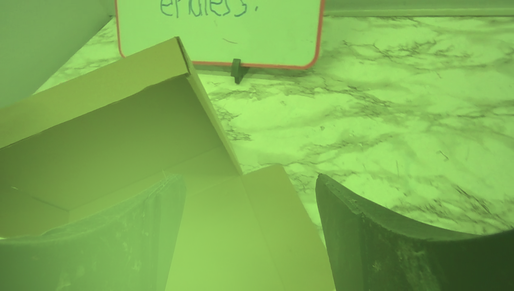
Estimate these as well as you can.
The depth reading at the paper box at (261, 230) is thirty-one centimetres.
